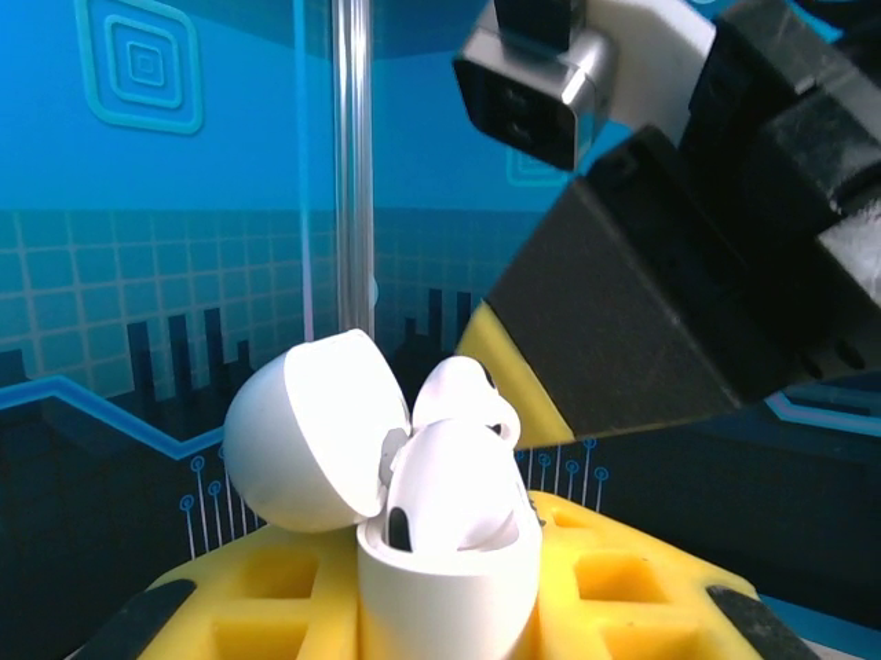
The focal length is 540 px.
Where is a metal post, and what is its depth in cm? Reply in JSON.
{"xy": [354, 165], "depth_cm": 72.3}
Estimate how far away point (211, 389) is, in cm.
60.1
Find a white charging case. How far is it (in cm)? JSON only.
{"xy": [448, 578], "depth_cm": 5.1}
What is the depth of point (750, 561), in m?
0.59
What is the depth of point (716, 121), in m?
0.11
